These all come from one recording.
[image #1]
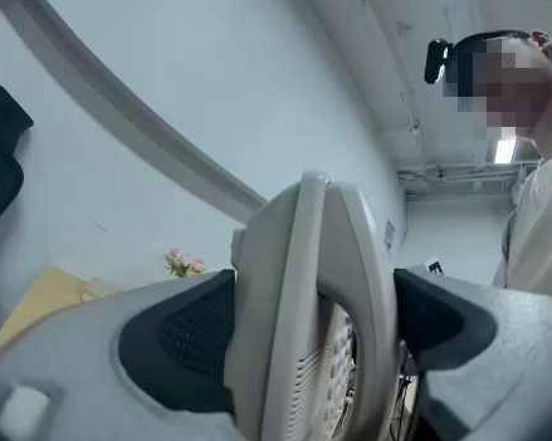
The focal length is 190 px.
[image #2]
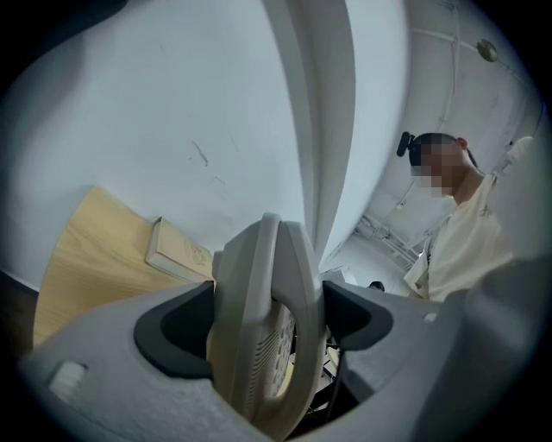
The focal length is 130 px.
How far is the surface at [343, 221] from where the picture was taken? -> 127.8 centimeters
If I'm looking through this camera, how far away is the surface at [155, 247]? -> 22.3 centimeters
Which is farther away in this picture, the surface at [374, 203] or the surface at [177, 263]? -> the surface at [374, 203]
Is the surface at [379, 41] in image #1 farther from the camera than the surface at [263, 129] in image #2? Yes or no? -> yes
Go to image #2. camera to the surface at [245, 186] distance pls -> 47.4 centimeters
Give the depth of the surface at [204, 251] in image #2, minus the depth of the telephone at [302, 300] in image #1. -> 34.2 centimeters
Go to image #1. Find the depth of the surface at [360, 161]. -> 167.3 centimeters
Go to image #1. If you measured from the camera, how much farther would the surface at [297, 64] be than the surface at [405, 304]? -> 97.6 centimeters
